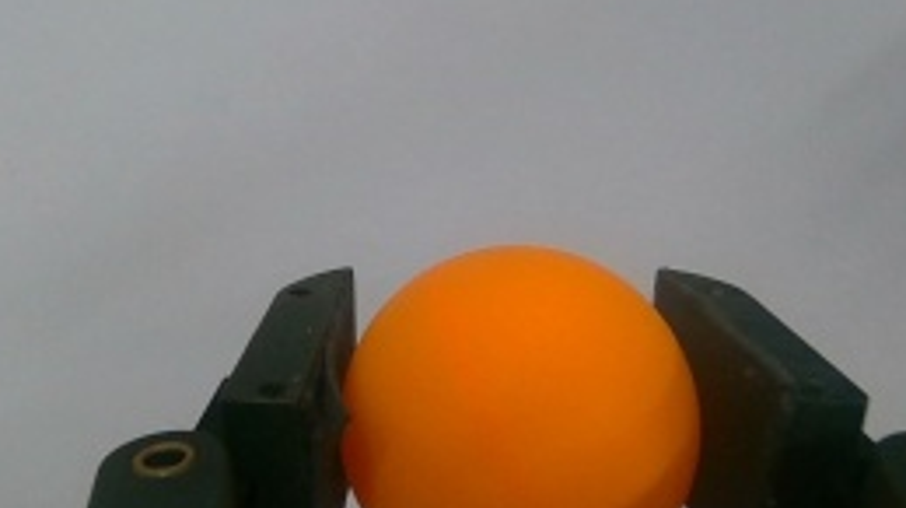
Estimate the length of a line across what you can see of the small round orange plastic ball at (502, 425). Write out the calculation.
Actual span ≈ 4.0 cm
Edges: (348, 425), (697, 425)
Span in the image = 697 - 348 = 349 px
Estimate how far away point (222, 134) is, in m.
0.272
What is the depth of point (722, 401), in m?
0.086
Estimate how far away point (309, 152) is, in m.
0.272
